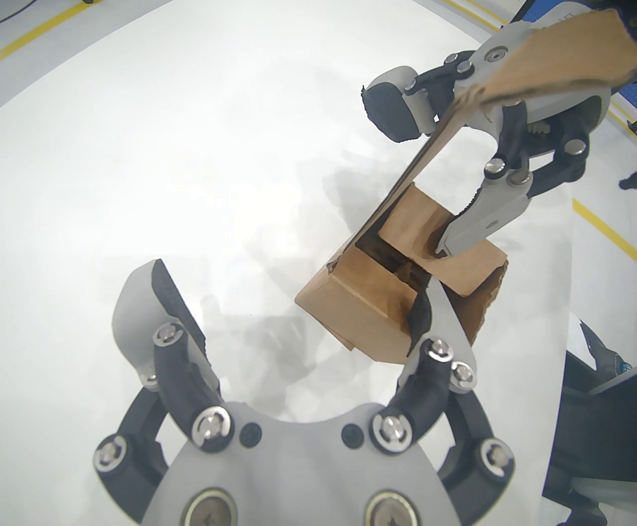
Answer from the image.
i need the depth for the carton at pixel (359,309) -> About 5.2 in from the camera.
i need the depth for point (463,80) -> About 5.1 in from the camera.
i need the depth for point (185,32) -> About 10.0 in from the camera.
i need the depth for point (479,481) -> About 2.1 in from the camera.
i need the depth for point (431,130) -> About 7.1 in from the camera.
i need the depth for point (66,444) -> About 5.0 in from the camera.
